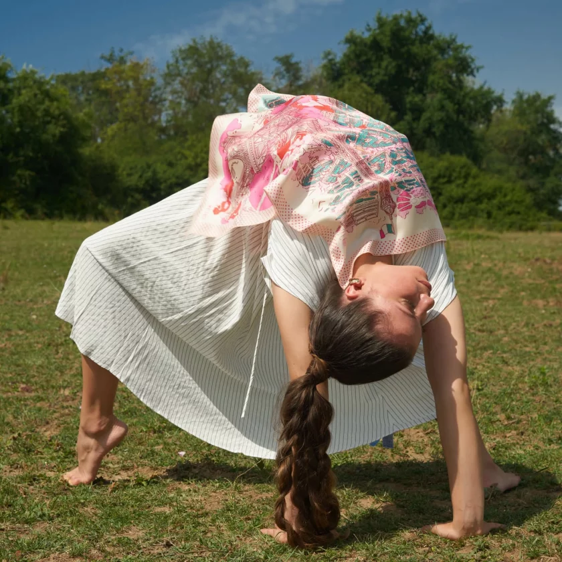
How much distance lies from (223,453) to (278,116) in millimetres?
1932

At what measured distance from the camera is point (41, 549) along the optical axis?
2533mm

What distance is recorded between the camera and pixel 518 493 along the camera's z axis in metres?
3.14

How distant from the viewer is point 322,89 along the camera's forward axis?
49.6 meters

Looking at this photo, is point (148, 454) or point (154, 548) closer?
point (154, 548)

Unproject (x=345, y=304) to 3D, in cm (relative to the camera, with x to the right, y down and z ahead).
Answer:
(22, 8, 235)

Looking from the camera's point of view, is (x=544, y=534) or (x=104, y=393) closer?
(x=544, y=534)

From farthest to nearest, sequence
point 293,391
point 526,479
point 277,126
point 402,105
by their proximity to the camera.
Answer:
point 402,105, point 526,479, point 277,126, point 293,391

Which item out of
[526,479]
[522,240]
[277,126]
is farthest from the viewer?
[522,240]

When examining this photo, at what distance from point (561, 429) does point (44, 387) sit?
349cm

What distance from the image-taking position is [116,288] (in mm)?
3113

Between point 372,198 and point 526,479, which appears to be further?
point 526,479

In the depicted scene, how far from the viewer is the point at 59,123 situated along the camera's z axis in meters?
31.4

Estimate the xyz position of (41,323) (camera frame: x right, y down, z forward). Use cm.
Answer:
(-253, 45, 733)

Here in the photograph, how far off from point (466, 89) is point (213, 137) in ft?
148

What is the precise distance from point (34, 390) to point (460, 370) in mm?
3398

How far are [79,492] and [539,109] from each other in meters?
55.6

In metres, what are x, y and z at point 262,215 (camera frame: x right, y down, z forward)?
(-0.07, -0.25, 2.69)

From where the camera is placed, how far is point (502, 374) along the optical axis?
5383 mm

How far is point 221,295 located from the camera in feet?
9.89

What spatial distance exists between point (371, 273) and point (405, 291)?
135 millimetres

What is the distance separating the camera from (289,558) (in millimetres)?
2475

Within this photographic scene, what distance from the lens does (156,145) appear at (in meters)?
49.7
